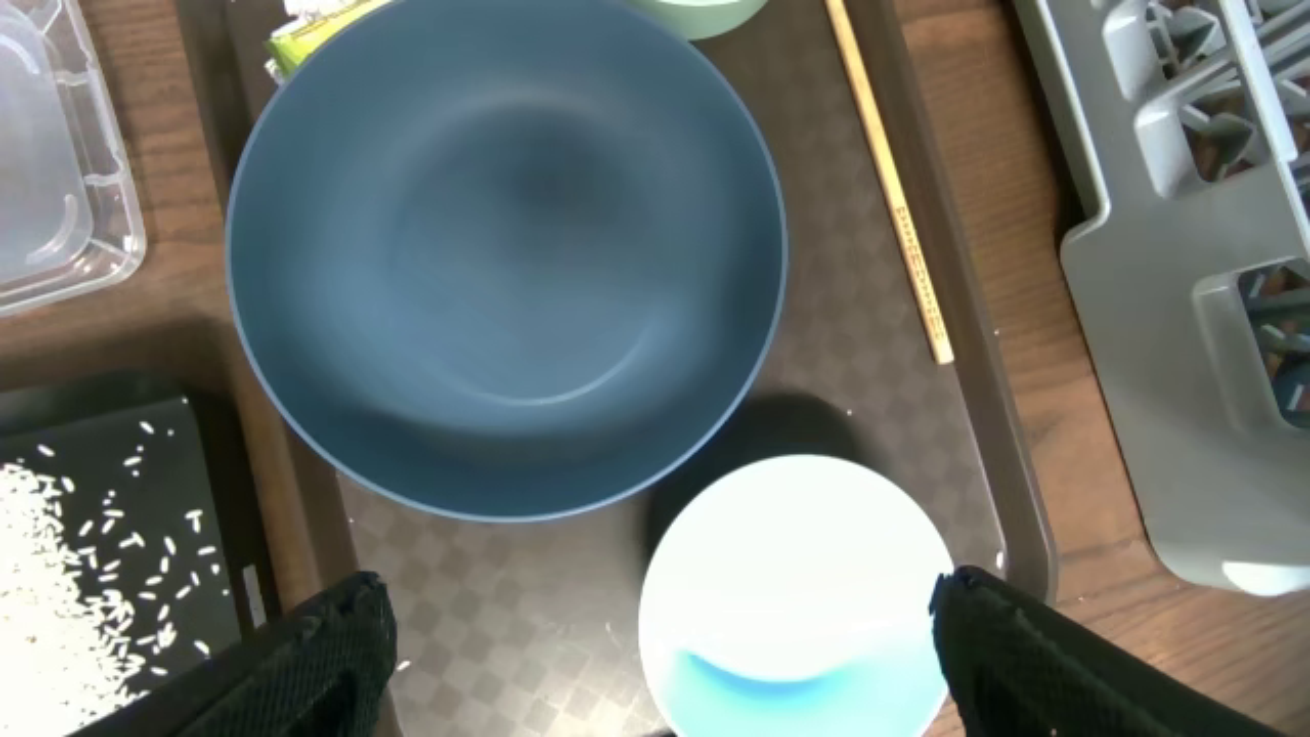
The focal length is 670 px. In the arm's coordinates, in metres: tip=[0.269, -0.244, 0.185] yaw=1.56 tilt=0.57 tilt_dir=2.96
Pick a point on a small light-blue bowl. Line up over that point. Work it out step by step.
Small light-blue bowl: at (797, 594)
Going straight down, the gripper lands at: (613, 508)
Error right in the picture ≈ 0.080 m
Error up in the picture ≈ -0.040 m
Picture right, in the arm's axes = (cos(yaw), sin(yaw)) = (cos(1.56), sin(1.56)) = (0.011, 1.000)
Picture up, in the arm's axes = (-sin(yaw), cos(yaw)) = (-1.000, 0.011)
Move = error right · picture right + error up · picture up = 0.080 · (0.011, 1.000) + (-0.040) · (-1.000, 0.011) = (0.041, 0.080) m
Target = tip + move = (0.269, -0.244) + (0.041, 0.080) = (0.310, -0.164) m
Length of the move = √(0.041² + 0.080²) = 0.090 m
Already lined up (within 0.02 m)? 0.090 ≥ 0.02, so no
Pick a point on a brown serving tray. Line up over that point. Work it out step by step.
Brown serving tray: at (821, 308)
Going straight down, the gripper lands at: (613, 508)
Error right in the picture ≈ 0.093 m
Error up in the picture ≈ 0.084 m
Picture right, in the arm's axes = (cos(yaw), sin(yaw)) = (cos(1.56), sin(1.56)) = (0.011, 1.000)
Picture up, in the arm's axes = (-sin(yaw), cos(yaw)) = (-1.000, 0.011)
Move = error right · picture right + error up · picture up = 0.093 · (0.011, 1.000) + 0.084 · (-1.000, 0.011) = (-0.083, 0.094) m
Target = tip + move = (0.269, -0.244) + (-0.083, 0.094) = (0.186, -0.150) m
Length of the move = √((-0.083)² + 0.094²) = 0.125 m
Already lined up (within 0.02 m)? 0.125 ≥ 0.02, so no
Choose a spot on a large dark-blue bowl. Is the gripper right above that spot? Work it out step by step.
Large dark-blue bowl: at (504, 258)
Going straight down, the gripper lands at: (613, 508)
Error right in the picture ≈ -0.047 m
Error up in the picture ≈ 0.100 m
Picture right, in the arm's axes = (cos(yaw), sin(yaw)) = (cos(1.56), sin(1.56)) = (0.011, 1.000)
Picture up, in the arm's axes = (-sin(yaw), cos(yaw)) = (-1.000, 0.011)
Move = error right · picture right + error up · picture up = -0.047 · (0.011, 1.000) + 0.100 · (-1.000, 0.011) = (-0.101, -0.046) m
Target = tip + move = (0.269, -0.244) + (-0.101, -0.046) = (0.168, -0.290) m
Length of the move = √((-0.101)² + (-0.046)²) = 0.111 m
Lined up (within 0.02 m)? 0.111 ≥ 0.02, so no
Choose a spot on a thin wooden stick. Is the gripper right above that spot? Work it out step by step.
Thin wooden stick: at (887, 175)
Going straight down, the gripper lands at: (613, 508)
Error right in the picture ≈ 0.122 m
Error up in the picture ≈ 0.144 m
Picture right, in the arm's axes = (cos(yaw), sin(yaw)) = (cos(1.56), sin(1.56)) = (0.011, 1.000)
Picture up, in the arm's axes = (-sin(yaw), cos(yaw)) = (-1.000, 0.011)
Move = error right · picture right + error up · picture up = 0.122 · (0.011, 1.000) + 0.144 · (-1.000, 0.011) = (-0.143, 0.124) m
Target = tip + move = (0.269, -0.244) + (-0.143, 0.124) = (0.126, -0.120) m
Length of the move = √((-0.143)² + 0.124²) = 0.189 m
Lined up (within 0.02 m)? 0.189 ≥ 0.02, so no
